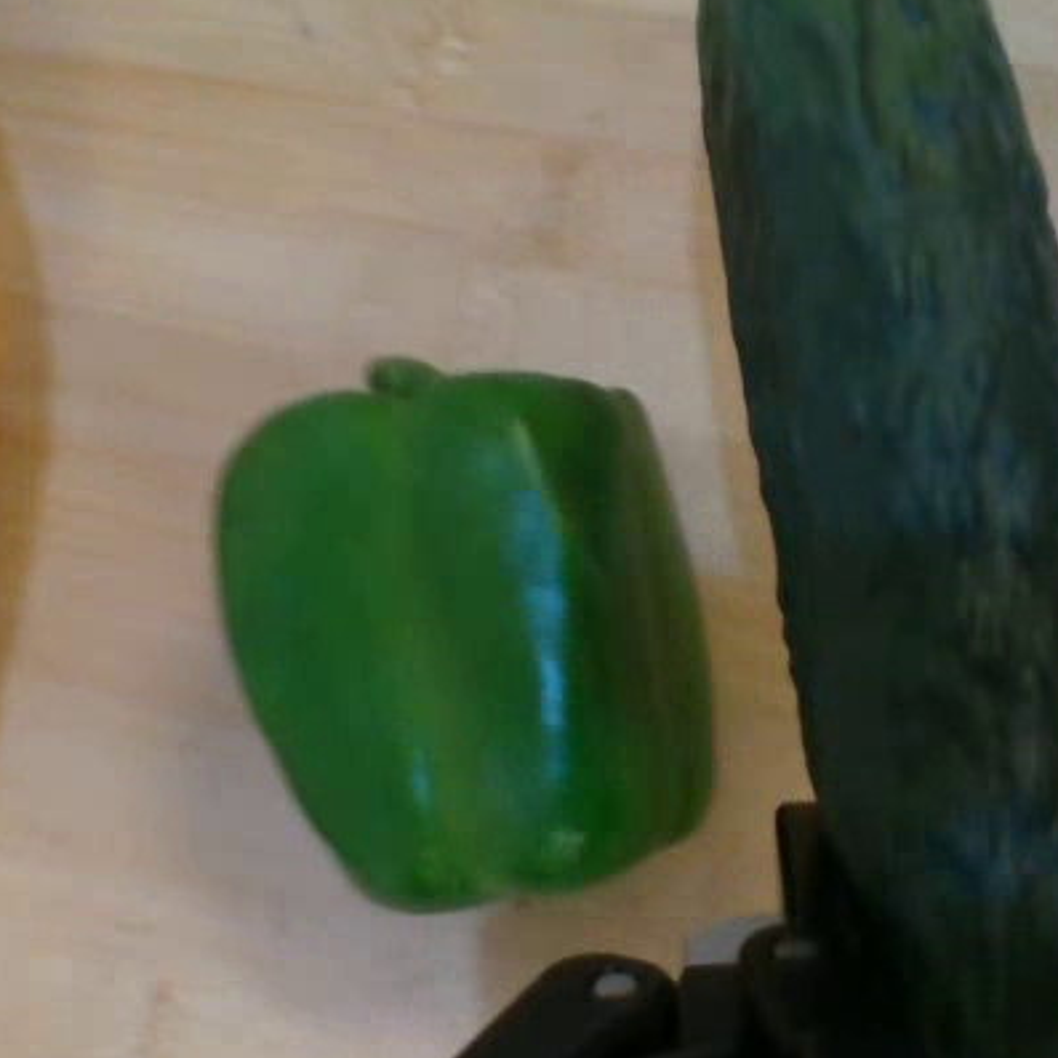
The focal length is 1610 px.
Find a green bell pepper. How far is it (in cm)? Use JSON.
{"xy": [470, 672], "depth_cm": 22.8}
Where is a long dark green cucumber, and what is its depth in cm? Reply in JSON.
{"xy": [923, 515], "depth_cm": 13.9}
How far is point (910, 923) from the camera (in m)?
0.147
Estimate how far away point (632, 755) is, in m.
0.231
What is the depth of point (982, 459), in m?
0.138
